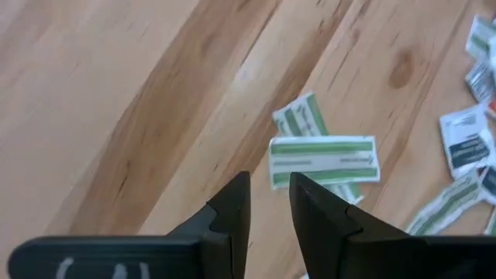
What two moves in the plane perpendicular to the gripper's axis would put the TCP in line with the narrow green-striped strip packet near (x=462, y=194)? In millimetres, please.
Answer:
right 171mm; down 60mm
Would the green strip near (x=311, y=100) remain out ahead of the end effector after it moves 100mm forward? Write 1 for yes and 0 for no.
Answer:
0
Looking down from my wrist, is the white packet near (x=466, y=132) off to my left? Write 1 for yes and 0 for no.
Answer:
0
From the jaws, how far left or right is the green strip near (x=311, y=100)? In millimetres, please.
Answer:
right 33mm
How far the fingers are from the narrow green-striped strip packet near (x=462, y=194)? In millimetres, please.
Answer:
201mm
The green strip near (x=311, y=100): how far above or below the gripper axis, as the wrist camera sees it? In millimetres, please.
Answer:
up 22mm
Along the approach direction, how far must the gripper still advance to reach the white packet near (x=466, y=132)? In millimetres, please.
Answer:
105mm
